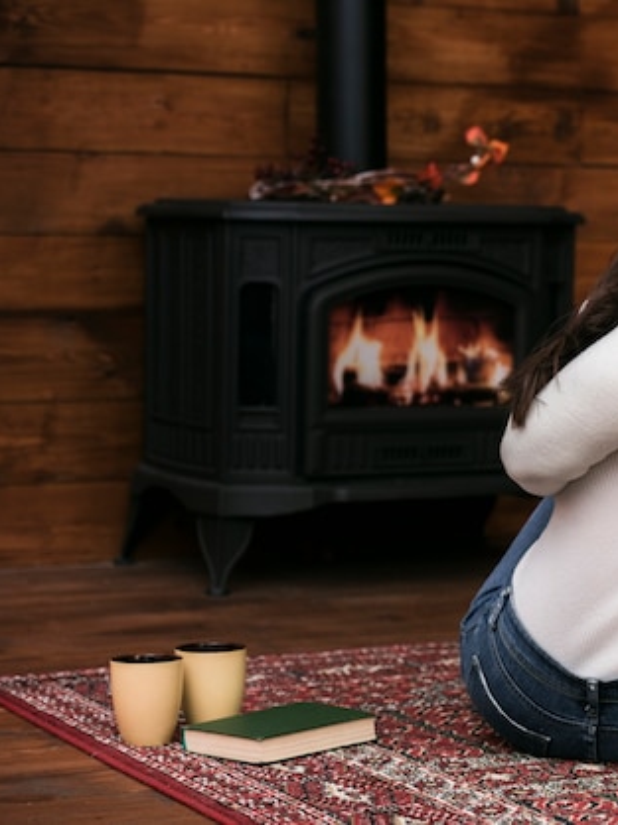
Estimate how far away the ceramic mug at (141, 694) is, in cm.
235.5
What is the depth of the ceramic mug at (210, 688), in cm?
241.0
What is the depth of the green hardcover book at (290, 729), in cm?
235.0
